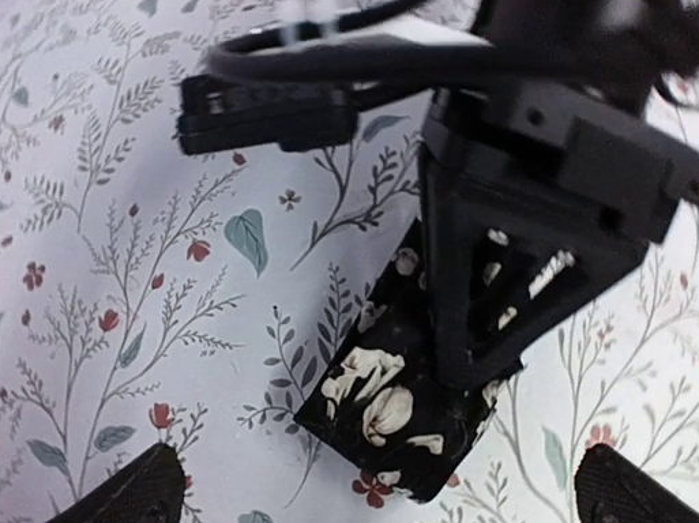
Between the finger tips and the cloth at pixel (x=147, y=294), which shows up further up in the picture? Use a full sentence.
The cloth at pixel (x=147, y=294) is further up in the picture.
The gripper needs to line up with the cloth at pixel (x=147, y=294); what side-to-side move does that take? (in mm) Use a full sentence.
Measured sideways from the fingers, the position of the cloth at pixel (x=147, y=294) is 108 mm left.
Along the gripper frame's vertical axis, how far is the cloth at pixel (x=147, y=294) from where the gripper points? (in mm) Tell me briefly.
Move 20 mm down.
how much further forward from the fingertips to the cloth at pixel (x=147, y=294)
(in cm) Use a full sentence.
Along where the gripper points, the separation between its tips and the cloth at pixel (x=147, y=294) is 10.5 cm.
